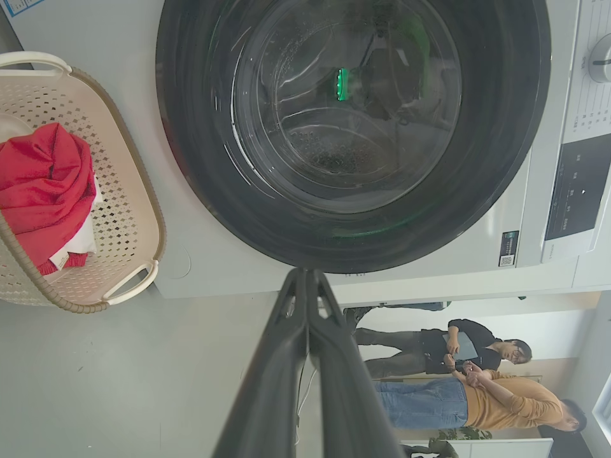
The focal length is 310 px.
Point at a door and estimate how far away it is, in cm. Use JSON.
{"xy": [351, 242], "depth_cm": 47.0}
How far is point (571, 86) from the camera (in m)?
0.355
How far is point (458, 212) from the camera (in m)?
0.417
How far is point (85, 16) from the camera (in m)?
0.364
